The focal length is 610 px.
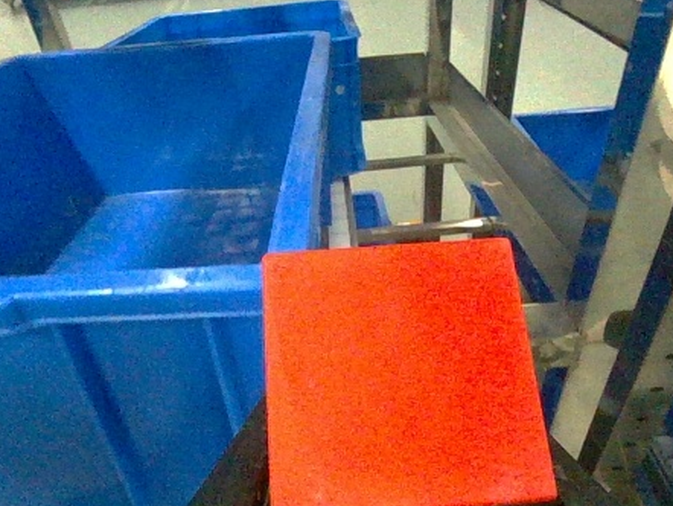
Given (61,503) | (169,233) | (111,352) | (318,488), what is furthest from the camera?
(169,233)

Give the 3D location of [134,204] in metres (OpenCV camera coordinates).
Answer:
(-0.232, -0.055, 0.713)

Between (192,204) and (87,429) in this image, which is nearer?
(87,429)

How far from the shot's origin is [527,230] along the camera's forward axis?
635mm

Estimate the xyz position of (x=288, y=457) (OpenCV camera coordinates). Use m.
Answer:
(-0.005, 0.024, 0.070)

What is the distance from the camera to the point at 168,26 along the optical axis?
102.5cm

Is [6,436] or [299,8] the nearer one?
[6,436]

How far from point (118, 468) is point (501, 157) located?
61.7 cm

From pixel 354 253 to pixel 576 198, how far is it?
20.78 inches

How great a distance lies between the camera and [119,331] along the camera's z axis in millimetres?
262

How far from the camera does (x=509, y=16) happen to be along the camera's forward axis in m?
0.973

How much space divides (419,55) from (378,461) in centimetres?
104.0

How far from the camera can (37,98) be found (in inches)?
26.83

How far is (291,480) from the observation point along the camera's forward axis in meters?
0.069

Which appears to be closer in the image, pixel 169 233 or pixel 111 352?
pixel 111 352

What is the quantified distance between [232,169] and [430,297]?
650 millimetres

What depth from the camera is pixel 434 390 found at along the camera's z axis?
0.072 metres

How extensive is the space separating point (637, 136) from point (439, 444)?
35.9 cm

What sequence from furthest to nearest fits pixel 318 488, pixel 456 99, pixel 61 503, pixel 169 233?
pixel 456 99 → pixel 169 233 → pixel 61 503 → pixel 318 488

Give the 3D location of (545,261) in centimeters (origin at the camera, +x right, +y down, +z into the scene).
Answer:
(19.5, 0.9, 57.0)

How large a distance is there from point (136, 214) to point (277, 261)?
0.654m

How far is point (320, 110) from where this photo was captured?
1.382 feet

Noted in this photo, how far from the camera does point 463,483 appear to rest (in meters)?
0.067
